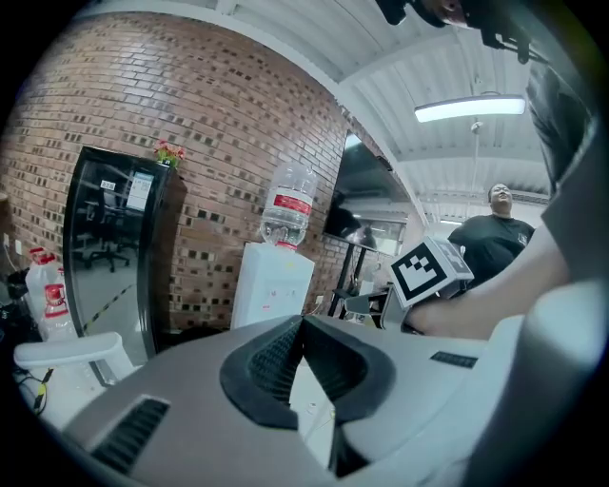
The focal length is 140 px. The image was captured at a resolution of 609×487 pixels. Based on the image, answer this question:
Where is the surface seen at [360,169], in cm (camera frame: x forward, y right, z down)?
(90.3, 38.2, -50.2)

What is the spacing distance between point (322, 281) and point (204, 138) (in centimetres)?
153.9

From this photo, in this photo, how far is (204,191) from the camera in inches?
28.68

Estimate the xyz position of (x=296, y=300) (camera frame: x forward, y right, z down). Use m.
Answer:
(0.733, -0.047, 0.312)

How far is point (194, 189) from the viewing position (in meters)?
0.694

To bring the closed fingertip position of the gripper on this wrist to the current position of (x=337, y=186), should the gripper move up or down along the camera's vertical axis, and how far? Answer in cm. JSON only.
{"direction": "up", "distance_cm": 37.8}

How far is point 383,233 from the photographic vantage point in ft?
4.086

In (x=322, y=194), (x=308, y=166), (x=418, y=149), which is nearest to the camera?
(x=308, y=166)

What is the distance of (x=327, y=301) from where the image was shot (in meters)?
1.588

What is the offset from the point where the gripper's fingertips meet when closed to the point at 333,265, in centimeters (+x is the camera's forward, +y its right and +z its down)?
(142.2, 30.0, 21.0)

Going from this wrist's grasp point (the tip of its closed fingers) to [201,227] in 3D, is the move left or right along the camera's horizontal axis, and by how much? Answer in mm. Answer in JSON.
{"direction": "left", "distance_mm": 634}

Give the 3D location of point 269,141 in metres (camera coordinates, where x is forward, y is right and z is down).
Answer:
(0.897, -0.255, -0.727)

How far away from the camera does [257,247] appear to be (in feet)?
2.282

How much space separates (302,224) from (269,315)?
0.491 m

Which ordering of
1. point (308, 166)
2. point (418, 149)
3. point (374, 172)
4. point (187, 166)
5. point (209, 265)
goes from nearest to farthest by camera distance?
point (187, 166)
point (209, 265)
point (374, 172)
point (308, 166)
point (418, 149)

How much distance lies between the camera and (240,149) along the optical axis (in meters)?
0.798

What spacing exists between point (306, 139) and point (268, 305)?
1270 millimetres

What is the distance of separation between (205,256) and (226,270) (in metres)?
0.173

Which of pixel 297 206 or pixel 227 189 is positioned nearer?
pixel 297 206

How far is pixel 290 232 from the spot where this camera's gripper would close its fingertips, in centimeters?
61.6

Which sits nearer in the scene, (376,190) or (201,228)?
(201,228)

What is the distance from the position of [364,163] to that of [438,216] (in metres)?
4.959

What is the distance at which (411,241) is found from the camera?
3.516 m

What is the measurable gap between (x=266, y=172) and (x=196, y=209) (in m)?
0.524

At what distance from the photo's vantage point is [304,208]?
2.370 feet

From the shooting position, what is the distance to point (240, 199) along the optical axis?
86.7 centimetres

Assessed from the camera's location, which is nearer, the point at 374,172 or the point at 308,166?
the point at 374,172
